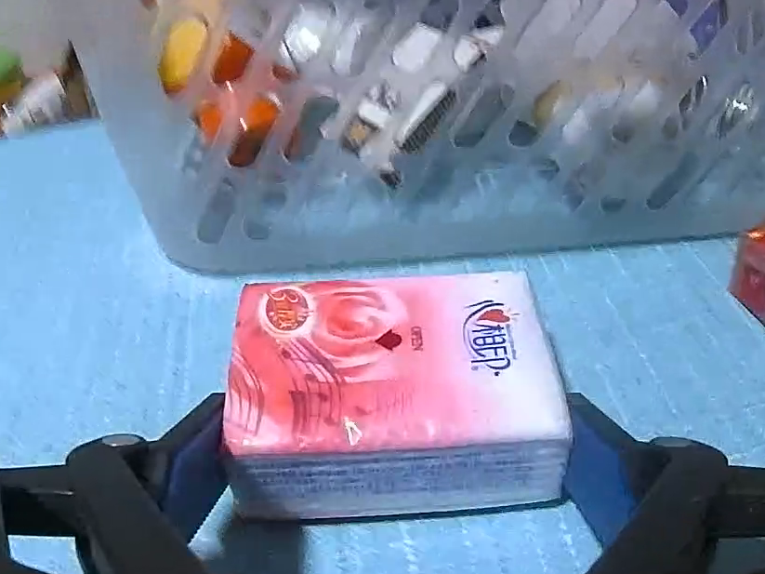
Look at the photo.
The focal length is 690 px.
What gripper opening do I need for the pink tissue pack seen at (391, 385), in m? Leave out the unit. 0.068
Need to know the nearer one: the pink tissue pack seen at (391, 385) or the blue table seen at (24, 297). pink tissue pack
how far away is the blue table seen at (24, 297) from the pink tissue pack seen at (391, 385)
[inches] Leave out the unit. 6.1
